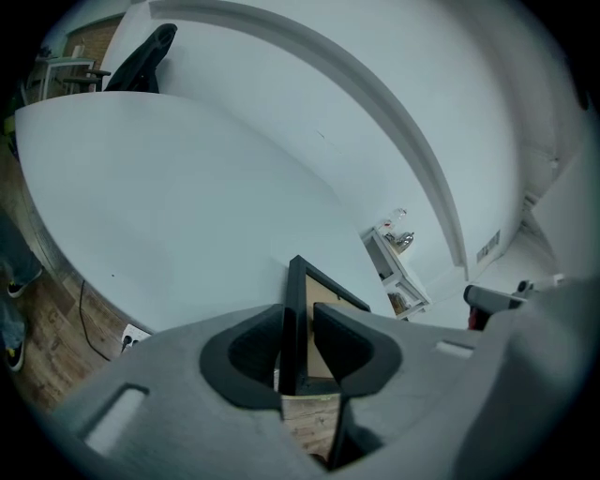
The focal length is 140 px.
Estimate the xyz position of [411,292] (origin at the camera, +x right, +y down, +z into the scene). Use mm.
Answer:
(892, 449, 932)

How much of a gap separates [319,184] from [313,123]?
45.7cm

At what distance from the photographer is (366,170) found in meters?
0.937

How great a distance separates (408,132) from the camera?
733 mm

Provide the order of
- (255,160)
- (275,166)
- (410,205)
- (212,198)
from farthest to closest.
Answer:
(410,205), (275,166), (255,160), (212,198)

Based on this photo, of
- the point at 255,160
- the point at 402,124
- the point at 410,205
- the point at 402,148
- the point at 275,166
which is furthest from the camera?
the point at 410,205

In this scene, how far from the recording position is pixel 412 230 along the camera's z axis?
1.214m

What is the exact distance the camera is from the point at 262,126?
0.782 m

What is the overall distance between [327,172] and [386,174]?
0.467 m

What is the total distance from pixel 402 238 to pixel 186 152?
1.493 meters

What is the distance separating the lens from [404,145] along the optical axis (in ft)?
2.617

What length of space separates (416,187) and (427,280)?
1668 mm

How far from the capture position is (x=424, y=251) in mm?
1380

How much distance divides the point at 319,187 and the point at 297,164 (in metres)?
0.207

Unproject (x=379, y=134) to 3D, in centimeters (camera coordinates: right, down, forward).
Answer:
(54.4, -71.8, 78.0)

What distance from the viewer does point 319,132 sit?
2.651 ft

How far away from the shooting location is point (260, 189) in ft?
0.860

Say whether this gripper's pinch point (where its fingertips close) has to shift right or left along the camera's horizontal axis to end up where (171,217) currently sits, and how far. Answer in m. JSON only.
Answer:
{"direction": "left", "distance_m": 0.132}

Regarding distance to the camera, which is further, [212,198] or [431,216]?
[431,216]

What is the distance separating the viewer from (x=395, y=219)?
1.113 m

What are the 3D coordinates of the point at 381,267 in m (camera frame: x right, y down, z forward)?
(0.921, 0.346, 1.480)

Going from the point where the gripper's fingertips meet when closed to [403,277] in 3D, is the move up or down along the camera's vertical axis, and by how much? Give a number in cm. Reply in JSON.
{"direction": "down", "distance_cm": 20.3}

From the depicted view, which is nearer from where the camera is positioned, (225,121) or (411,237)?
(225,121)

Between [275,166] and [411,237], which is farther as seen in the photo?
[411,237]

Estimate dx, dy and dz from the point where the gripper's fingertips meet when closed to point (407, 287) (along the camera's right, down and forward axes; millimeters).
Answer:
(765, 309, 745)

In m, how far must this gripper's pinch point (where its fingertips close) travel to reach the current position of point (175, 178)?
0.215

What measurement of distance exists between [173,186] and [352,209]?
117.2 cm
